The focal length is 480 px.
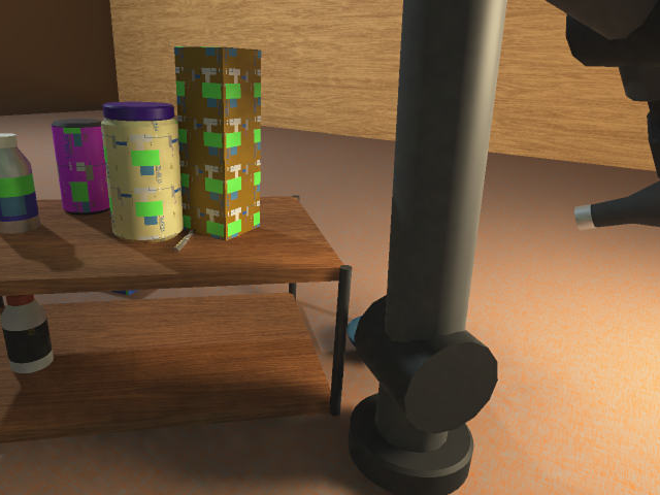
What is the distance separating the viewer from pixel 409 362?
427 mm

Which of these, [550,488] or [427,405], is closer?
[427,405]

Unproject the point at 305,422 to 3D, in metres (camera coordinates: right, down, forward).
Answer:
(-0.029, 0.204, 0.557)

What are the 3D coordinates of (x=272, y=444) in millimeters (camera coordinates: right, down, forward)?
(-63, 216, 519)

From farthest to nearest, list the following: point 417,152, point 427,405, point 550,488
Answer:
point 550,488 > point 427,405 > point 417,152

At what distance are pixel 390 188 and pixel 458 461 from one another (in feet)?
4.292

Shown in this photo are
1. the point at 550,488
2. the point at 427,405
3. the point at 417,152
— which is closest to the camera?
the point at 417,152

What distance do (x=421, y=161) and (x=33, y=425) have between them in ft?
1.585

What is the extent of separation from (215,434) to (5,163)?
392 mm

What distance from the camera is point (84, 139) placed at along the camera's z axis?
593mm

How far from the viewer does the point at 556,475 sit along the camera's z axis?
1.691ft

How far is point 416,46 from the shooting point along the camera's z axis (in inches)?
14.13

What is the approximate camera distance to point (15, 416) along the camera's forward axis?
503 mm

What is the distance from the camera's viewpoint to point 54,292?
44.3 centimetres

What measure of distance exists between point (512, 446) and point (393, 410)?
0.559 feet

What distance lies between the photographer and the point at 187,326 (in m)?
0.708

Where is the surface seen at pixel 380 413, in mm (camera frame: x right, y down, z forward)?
(51, 170, 497)

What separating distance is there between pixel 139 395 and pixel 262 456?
16.9 centimetres

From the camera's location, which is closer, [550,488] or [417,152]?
[417,152]

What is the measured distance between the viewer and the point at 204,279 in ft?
1.566

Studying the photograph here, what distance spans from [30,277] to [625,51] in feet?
1.927

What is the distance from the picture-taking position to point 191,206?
0.574m
